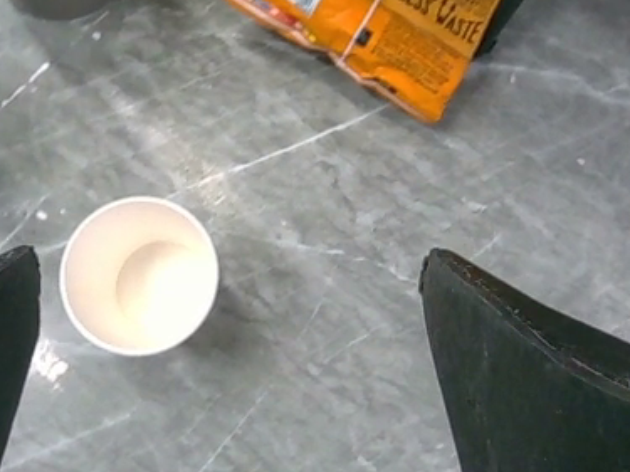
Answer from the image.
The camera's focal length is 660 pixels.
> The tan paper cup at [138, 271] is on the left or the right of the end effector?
My answer: left.
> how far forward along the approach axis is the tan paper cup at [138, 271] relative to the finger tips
It's 16.5 cm.
